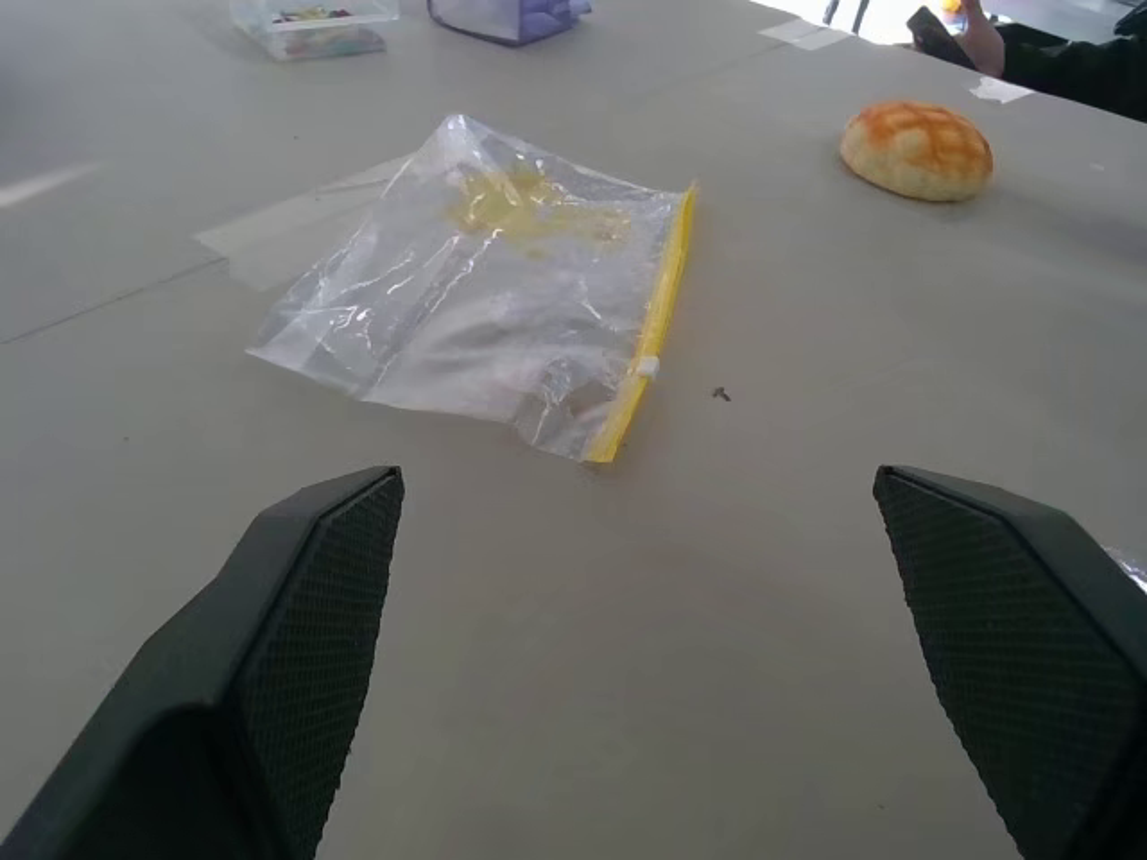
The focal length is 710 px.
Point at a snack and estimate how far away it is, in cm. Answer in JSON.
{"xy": [918, 151], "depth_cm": 42.4}
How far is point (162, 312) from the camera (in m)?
0.281
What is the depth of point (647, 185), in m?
0.399
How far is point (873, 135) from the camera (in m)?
0.435
